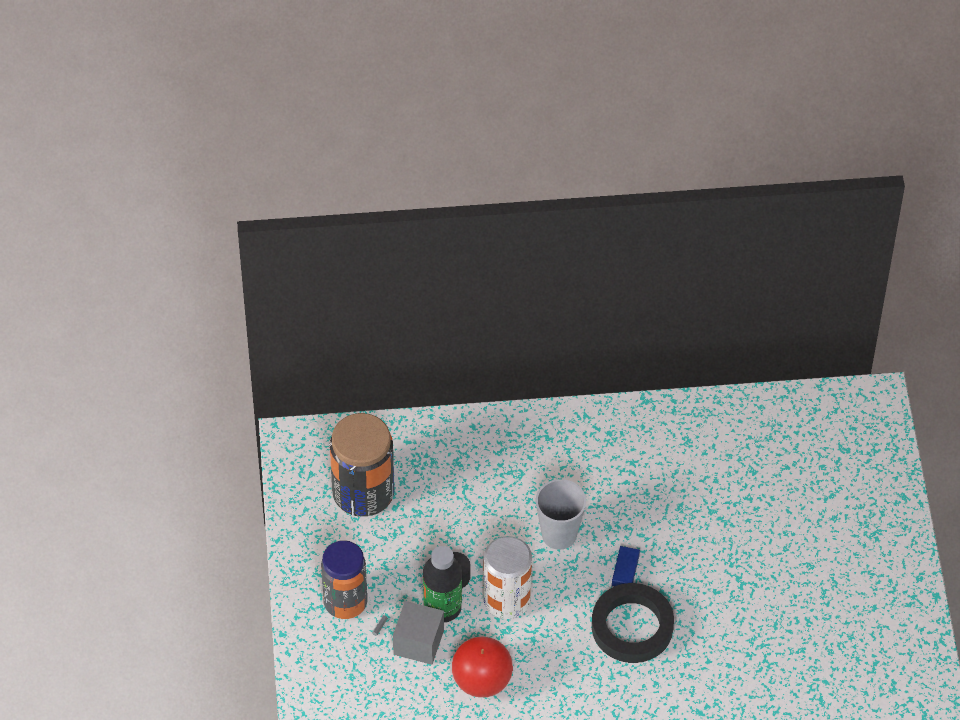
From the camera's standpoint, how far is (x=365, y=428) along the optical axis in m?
4.758

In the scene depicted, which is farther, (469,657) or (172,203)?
(172,203)

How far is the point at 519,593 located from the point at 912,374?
1.263 m

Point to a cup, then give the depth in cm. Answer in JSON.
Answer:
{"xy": [560, 512], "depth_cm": 483.0}

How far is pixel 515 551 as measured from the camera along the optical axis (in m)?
4.678

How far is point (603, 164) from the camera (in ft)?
19.597

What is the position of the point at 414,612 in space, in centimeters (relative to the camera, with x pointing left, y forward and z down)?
(9.0, 469.9, 34.6)

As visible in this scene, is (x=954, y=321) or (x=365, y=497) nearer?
(x=365, y=497)

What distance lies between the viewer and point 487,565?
4668 mm

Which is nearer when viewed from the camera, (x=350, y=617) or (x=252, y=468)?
(x=350, y=617)

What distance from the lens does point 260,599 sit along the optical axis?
5485 millimetres

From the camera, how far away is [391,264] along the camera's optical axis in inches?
196.24

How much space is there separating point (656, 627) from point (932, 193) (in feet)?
4.802

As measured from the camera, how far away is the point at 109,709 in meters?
5.373

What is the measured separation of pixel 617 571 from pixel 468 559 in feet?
0.685

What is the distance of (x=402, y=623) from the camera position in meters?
4.689

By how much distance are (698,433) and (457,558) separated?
1.364ft

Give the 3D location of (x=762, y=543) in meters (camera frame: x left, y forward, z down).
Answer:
(-0.398, 4.829, 0.259)

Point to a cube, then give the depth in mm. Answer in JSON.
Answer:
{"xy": [418, 632], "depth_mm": 4682}
